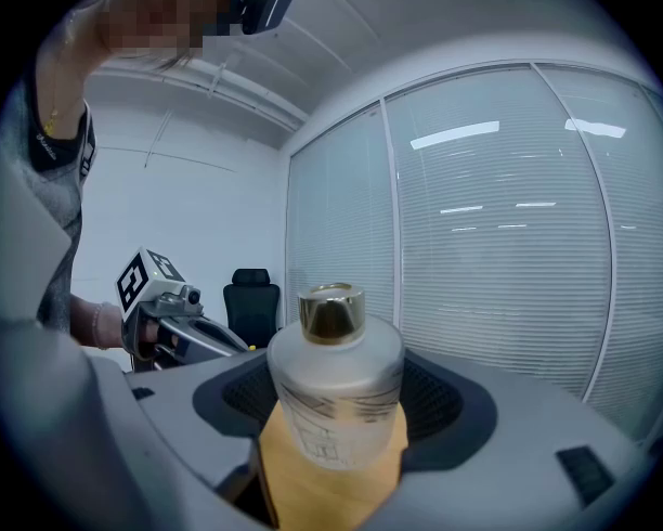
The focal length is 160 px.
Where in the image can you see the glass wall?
(509, 237)

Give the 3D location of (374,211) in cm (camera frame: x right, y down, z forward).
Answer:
(25.5, -32.2, 93.3)

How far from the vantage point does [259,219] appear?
1.60 meters

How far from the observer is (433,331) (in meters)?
0.70

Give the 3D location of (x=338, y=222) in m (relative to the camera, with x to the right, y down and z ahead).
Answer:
(0.048, -0.299, 1.118)

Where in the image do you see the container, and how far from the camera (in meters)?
[336,394], 0.055 meters

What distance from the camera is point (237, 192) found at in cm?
145.4

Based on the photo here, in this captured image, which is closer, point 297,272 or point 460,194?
point 460,194

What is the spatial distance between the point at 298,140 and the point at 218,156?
84.6cm

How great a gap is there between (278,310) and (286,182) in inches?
51.89

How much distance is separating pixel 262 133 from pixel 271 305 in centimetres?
199.3

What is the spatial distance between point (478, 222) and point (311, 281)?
1149 millimetres

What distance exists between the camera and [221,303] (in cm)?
133.6

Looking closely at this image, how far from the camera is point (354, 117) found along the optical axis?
1.00m

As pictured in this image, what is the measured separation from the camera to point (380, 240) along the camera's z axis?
90.8 cm

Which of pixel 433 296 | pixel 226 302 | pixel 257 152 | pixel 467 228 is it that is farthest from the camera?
pixel 257 152

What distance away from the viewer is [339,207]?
111.3 cm

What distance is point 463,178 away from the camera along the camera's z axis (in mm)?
592

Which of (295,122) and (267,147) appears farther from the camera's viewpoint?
(267,147)
